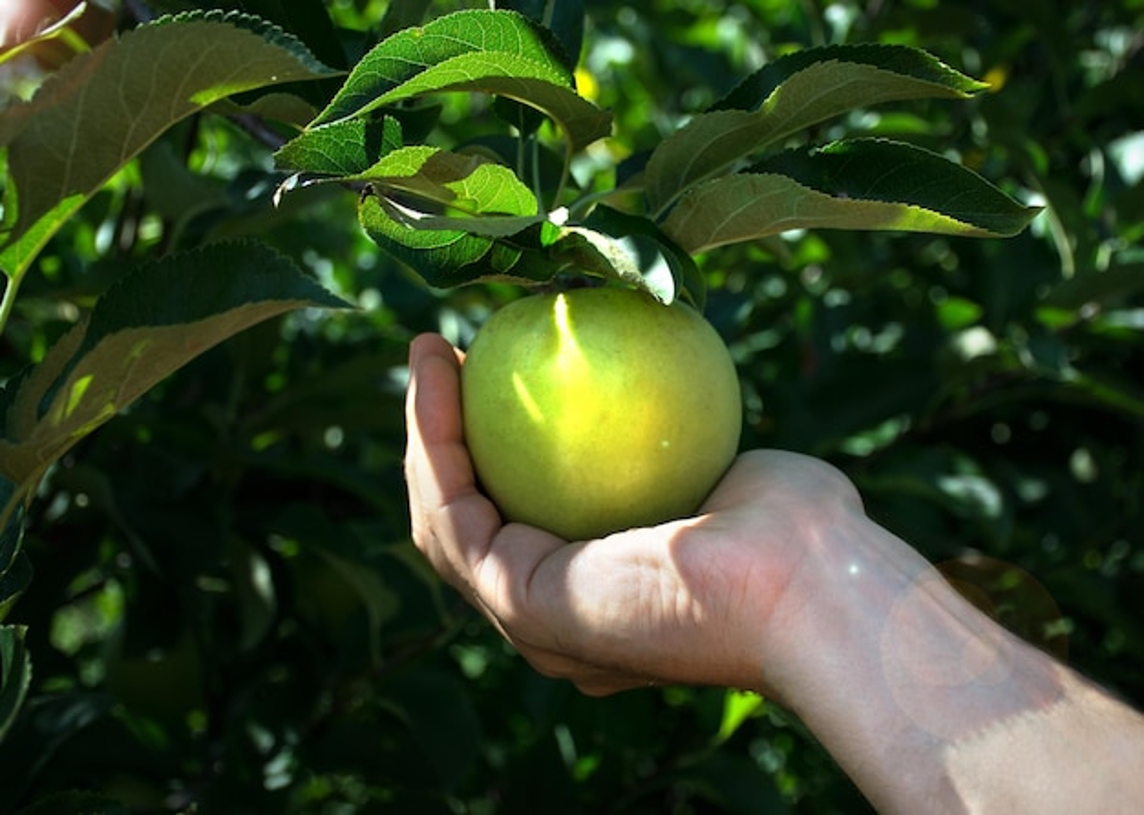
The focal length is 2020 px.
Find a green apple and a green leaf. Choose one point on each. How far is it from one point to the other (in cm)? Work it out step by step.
Green apple: at (600, 412), depth ≈ 56.4 cm
Green leaf: at (847, 198), depth ≈ 54.2 cm
Difference across the image ≈ 8.7 cm
Depth difference = 56.4 - 54.2 = 2.2 cm
Distance = √(difference across the image² + depth difference²) = √(8.7² + 2.2²) = 9.0 cm
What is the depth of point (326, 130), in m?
0.53
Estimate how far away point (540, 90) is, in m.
0.55
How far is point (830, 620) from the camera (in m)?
0.58
